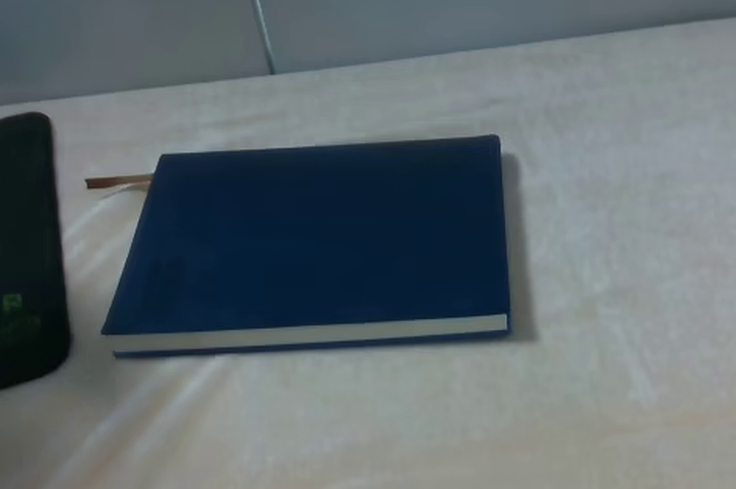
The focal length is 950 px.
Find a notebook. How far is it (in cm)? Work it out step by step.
Location: (337, 245)
Endpoints: (128, 257), (504, 235)
Apparent size = √((504 - 128)² + (257 - 235)²) = 377 px
Actual size ≈ 20.8 cm
Depth = focal length · actual size / apparent size = 950 · 20.8 / 377 = 52.4 cm
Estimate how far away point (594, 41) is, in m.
0.672
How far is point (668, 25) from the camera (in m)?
0.681
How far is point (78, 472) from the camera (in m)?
0.451
